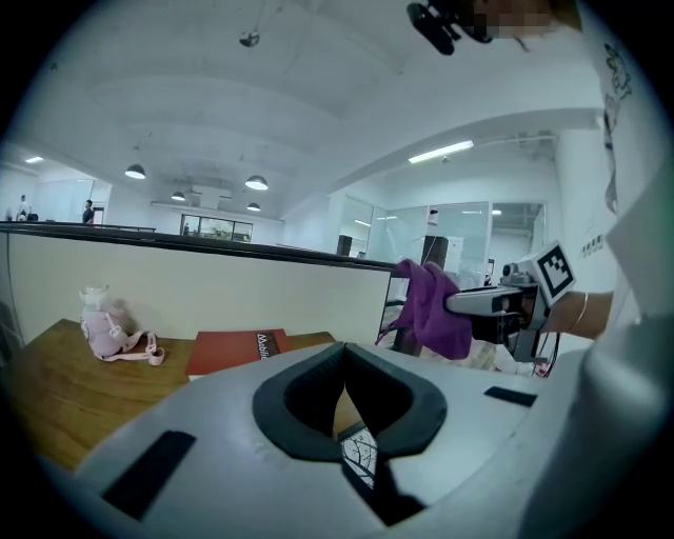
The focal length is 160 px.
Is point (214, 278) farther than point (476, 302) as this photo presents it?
Yes

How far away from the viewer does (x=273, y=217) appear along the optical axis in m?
5.529

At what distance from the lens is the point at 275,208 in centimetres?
545.7

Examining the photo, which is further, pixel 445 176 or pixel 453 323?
pixel 445 176

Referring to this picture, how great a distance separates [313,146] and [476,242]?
394.6cm

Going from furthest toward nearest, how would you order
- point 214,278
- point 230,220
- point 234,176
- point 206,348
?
point 230,220 → point 234,176 → point 214,278 → point 206,348

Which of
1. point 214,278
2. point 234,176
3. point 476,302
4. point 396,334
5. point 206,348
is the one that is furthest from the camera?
point 234,176

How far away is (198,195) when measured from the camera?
4142 millimetres

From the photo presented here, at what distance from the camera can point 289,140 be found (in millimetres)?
2862

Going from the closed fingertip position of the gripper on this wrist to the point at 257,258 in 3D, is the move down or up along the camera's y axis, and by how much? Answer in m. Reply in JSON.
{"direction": "up", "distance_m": 0.078}

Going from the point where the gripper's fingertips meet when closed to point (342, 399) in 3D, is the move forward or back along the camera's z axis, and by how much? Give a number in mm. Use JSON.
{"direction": "forward", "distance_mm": 173}

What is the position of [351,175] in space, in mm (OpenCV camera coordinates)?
(173, -1444, 2279)

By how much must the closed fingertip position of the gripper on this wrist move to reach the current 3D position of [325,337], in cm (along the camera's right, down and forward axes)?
(-5.8, 19.6, 42.4)

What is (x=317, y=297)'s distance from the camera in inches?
20.94

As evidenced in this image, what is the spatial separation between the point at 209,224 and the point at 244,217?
4.366 feet

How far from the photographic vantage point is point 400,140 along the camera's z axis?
1345 mm

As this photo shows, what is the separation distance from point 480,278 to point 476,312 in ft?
10.024

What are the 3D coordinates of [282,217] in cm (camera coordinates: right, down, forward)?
(-208.8, -182.1, 544.8)

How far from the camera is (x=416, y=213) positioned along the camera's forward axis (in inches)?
136.64

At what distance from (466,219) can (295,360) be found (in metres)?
3.554

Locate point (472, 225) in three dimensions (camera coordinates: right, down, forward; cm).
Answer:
(244.3, -76.9, 238.8)

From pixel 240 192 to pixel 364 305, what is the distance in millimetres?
6292

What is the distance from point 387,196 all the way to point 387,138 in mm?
2859

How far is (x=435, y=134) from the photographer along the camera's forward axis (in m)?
1.000

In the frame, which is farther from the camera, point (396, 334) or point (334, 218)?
point (334, 218)

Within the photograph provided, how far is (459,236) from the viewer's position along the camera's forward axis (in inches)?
102.03

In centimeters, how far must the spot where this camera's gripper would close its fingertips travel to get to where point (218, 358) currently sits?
35.9
